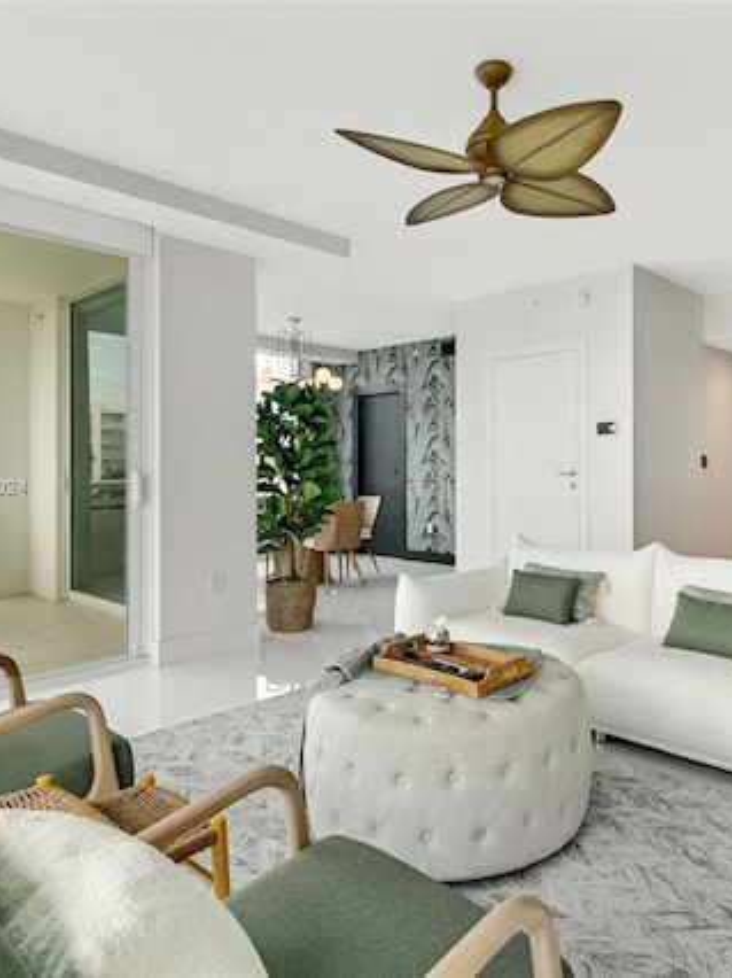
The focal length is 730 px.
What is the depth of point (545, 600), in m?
3.947
